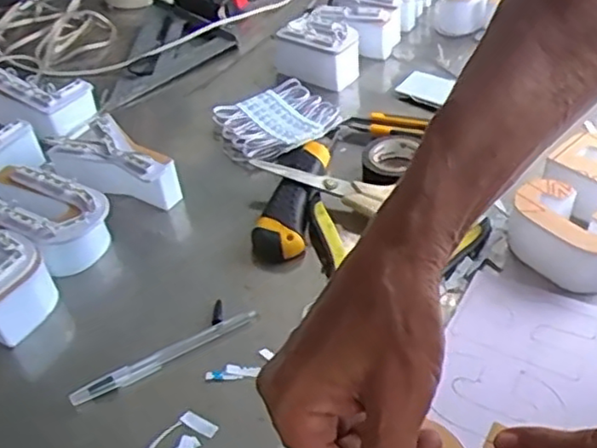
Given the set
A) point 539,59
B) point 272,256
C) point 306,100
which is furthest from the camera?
point 306,100

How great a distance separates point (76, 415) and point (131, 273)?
5.04 inches

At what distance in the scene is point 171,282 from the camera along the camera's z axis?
1.695ft

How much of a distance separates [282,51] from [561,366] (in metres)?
0.439

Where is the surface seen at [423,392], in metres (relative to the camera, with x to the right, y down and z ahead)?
(0.049, 0.066, 0.261)

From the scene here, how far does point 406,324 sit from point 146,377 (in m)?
0.239

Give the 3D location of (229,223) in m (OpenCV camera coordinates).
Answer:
(-0.058, 0.000, 0.555)

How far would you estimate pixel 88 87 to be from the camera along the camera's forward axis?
2.150 ft

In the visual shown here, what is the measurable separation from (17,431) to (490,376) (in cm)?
30.3

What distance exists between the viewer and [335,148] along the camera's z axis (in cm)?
61.5

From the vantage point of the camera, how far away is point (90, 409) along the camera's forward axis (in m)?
0.434

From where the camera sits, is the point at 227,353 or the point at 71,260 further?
the point at 71,260

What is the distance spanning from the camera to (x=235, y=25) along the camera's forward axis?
81.0cm

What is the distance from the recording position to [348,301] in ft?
0.897

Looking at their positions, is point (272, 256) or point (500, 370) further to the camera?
point (272, 256)

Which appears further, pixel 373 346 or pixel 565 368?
pixel 565 368

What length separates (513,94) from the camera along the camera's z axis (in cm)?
31.3

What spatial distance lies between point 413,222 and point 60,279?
33.7cm

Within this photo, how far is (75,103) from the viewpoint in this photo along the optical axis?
64.6 centimetres

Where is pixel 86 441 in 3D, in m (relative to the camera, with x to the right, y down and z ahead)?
(-0.132, 0.136, 0.417)

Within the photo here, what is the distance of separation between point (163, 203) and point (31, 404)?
20.0 centimetres

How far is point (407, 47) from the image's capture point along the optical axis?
2.572ft

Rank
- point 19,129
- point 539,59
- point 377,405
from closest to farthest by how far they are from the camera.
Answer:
point 377,405 < point 539,59 < point 19,129
